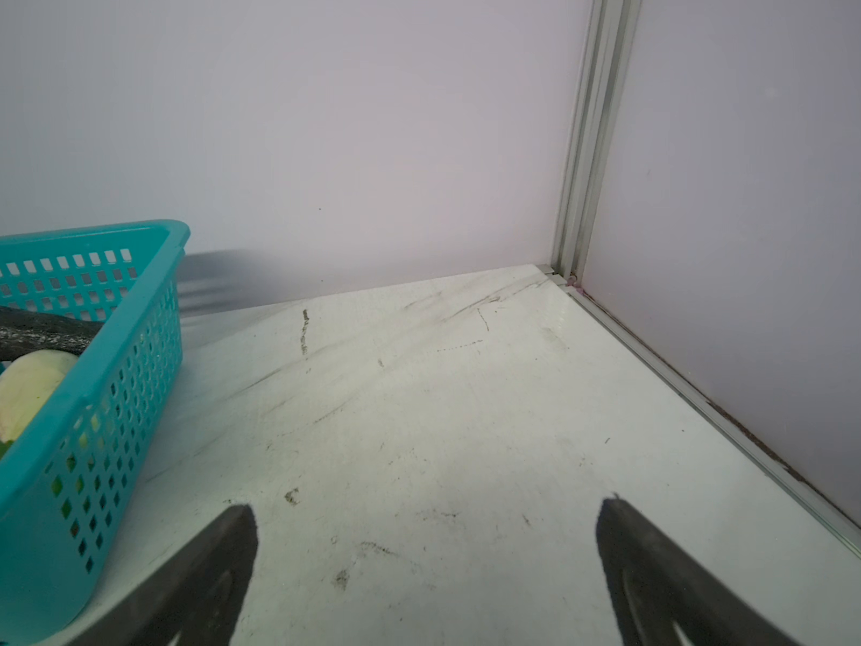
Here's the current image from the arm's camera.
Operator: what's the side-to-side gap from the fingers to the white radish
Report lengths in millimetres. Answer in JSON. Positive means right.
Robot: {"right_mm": -244}
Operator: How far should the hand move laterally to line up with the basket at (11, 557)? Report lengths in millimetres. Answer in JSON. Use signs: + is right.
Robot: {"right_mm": -147}
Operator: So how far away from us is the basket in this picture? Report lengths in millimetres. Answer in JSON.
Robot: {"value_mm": 131}
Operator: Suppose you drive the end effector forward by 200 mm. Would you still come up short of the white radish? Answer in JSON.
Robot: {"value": false}
